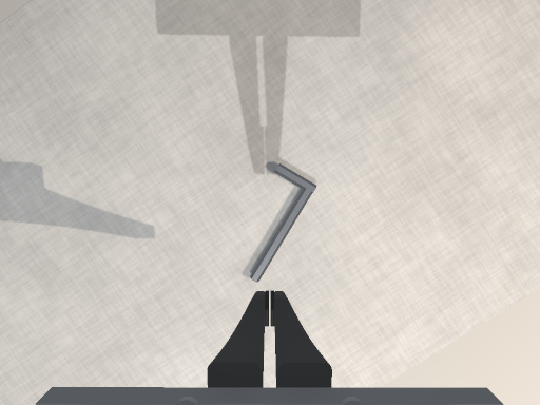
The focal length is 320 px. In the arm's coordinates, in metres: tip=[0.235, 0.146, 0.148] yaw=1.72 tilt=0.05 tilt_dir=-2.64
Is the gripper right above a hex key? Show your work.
Hex key: pixel (287, 220)
Going straight down, the gripper lands at: (271, 265)
Error right in the image ~ 0.011 m
Error up in the image ~ 0.030 m
Image right, in the arm's axes = (cos(yaw), sin(yaw)) = (cos(1.72), sin(1.72)) = (-0.149, 0.989)
Image up, in the arm's axes = (-sin(yaw), cos(yaw)) = (-0.989, -0.149)
Move = error right * image right + error up * image up = 0.011 * (-0.149, 0.989) + 0.030 * (-0.989, -0.149) = (-0.031, 0.006) m
New position = tip + move = (0.235, 0.146) + (-0.031, 0.006) = (0.204, 0.152) m
Length of the move = sqrt((-0.031)**2 + 0.006**2) = 0.032 m
Lined up (within 0.02 m)? 0.032 >= 0.02, so no
